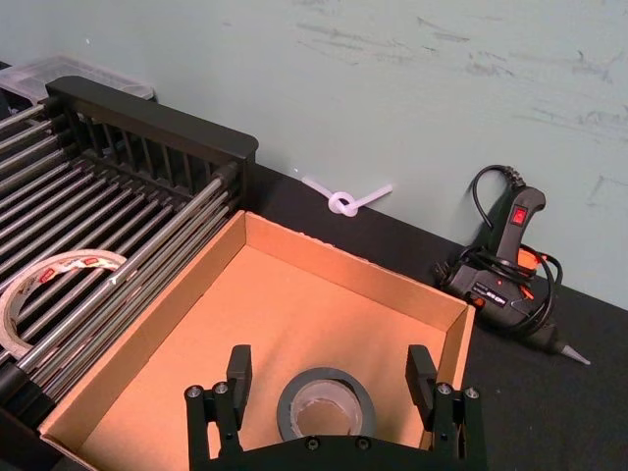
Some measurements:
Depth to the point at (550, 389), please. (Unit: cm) 28.3 centimeters
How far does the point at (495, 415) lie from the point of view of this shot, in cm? 26.6 centimeters
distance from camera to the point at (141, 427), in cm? 23.8 centimeters
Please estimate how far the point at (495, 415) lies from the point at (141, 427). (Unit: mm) 234 millimeters
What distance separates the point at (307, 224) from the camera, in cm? 38.0 centimeters
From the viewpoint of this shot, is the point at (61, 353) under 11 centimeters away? no
